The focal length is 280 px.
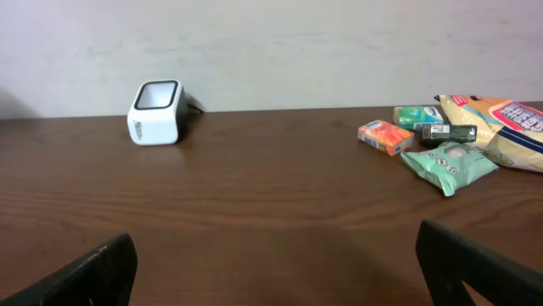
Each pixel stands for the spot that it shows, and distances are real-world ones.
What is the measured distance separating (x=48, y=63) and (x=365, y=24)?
26.15 inches

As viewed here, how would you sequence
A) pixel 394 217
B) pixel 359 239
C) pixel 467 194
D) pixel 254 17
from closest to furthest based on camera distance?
pixel 359 239
pixel 394 217
pixel 467 194
pixel 254 17

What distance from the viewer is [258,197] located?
1.214 feet

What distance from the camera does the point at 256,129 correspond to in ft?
1.772

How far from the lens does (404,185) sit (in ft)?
1.230

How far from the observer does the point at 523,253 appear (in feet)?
0.904

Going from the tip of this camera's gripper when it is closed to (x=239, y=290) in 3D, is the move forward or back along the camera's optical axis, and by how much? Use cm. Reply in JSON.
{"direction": "forward", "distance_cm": 16.4}

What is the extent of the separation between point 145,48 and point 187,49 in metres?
0.089

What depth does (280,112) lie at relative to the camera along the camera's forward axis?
23.70 inches

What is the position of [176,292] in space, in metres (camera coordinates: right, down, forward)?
(-0.088, 0.134, 0.260)

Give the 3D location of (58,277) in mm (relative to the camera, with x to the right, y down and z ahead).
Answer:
(-50, 30, 65)

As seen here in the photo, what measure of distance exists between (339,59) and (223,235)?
16.17 inches

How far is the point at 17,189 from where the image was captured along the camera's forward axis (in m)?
0.415

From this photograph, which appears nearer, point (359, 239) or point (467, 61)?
point (359, 239)

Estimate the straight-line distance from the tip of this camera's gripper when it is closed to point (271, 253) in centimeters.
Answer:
21.1

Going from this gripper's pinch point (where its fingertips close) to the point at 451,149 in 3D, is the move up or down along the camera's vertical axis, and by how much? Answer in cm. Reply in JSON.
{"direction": "up", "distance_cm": 3.8}

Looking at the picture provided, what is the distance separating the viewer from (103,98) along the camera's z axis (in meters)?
0.624

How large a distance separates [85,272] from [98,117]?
0.676 m

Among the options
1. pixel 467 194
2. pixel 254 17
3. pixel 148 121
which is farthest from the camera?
pixel 254 17

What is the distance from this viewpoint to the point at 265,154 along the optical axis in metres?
0.462

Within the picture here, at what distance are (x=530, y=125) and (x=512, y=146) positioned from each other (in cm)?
4.6

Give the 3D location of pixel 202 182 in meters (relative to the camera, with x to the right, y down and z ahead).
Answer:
(-0.098, 0.045, 0.407)

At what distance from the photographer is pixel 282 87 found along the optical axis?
23.06 inches

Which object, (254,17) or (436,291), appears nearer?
(436,291)

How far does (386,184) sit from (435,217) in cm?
7.4

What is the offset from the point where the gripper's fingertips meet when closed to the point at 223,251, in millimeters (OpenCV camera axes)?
(-49, 73, 204)

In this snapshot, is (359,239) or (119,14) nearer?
(359,239)
